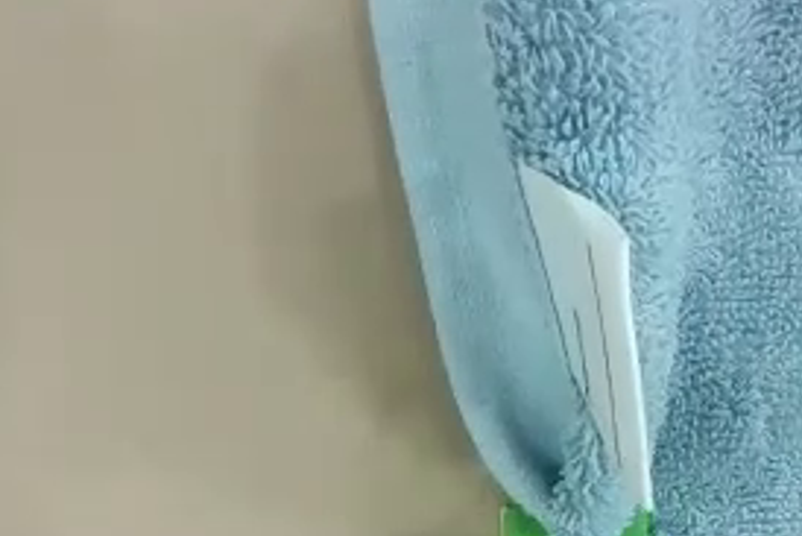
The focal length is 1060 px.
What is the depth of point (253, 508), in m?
0.153
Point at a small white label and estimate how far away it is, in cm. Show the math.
Location: (581, 241)
Opposite edges: (569, 192), (649, 504)
Apparent span = √((649 - 569)² + (504 - 192)²) = 322 px
True span ≈ 4.0 cm
Depth = focal length · true span / apparent span = 1060 · 4.0 / 322 = 13.2 cm
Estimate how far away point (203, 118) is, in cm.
13.1
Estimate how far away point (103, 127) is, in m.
0.131
